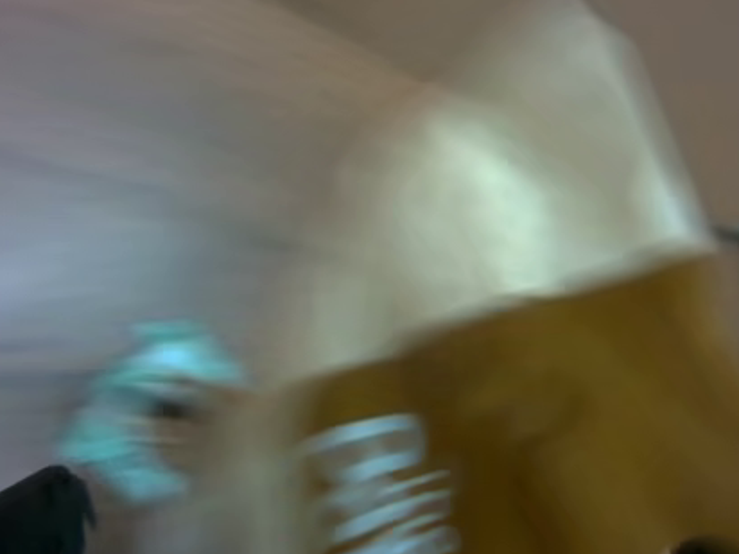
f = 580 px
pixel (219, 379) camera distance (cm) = 33
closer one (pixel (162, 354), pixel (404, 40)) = pixel (162, 354)
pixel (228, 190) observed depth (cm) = 35
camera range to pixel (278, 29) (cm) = 39
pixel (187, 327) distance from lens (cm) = 33
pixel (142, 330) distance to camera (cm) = 32
